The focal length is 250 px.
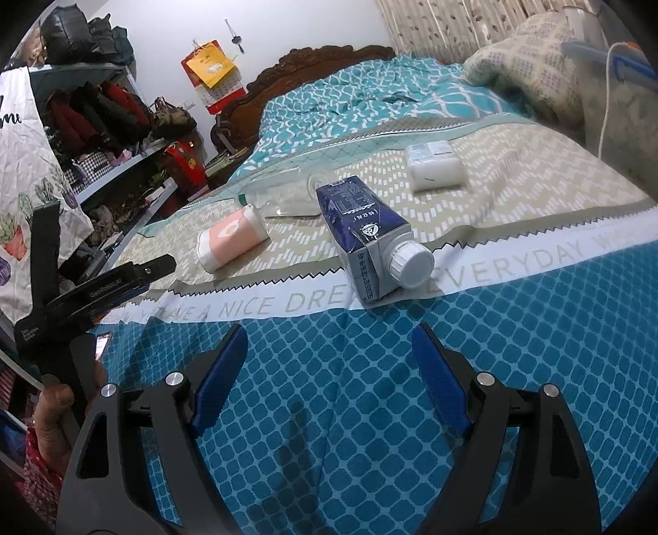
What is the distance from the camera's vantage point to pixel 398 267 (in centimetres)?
13.9

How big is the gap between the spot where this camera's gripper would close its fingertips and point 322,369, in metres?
0.031

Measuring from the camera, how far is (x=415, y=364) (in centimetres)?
12.6

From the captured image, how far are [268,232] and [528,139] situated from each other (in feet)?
1.353

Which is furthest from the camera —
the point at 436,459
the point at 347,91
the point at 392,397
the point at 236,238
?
the point at 347,91

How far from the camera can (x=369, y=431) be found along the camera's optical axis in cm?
10.7

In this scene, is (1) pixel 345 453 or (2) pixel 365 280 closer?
(1) pixel 345 453

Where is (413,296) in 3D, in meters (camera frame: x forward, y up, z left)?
(0.161, -0.021, -0.056)

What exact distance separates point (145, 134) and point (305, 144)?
1.521 meters

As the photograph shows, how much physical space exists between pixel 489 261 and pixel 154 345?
1.095 ft

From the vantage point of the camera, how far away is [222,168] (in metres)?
1.698

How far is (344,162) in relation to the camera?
17.70 inches

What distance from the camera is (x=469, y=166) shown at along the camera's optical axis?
0.889 feet

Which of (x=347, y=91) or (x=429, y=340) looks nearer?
(x=429, y=340)

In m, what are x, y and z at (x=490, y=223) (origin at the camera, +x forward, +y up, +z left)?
(0.182, 0.035, -0.137)

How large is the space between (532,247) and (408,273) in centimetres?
11.0

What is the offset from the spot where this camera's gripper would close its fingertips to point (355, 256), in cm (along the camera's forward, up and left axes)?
(1.3, 4.1, -1.4)

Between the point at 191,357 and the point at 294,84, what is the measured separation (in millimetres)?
2186

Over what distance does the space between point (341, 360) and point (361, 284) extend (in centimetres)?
4.8

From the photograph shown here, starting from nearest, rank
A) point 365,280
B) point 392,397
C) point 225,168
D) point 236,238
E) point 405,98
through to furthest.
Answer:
point 392,397 < point 365,280 < point 236,238 < point 405,98 < point 225,168

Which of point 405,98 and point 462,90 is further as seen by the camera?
point 405,98

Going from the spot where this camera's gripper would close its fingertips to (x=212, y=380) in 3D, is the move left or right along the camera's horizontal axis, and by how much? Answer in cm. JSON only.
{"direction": "left", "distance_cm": 4.1}

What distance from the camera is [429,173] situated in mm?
239

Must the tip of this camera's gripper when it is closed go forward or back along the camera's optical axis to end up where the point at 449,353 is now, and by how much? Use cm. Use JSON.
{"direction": "back", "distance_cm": 4.6}

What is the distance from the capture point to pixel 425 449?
0.090 meters

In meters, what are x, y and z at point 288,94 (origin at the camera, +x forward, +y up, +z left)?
(1.670, 1.356, 0.323)

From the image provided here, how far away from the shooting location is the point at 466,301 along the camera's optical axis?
141 millimetres
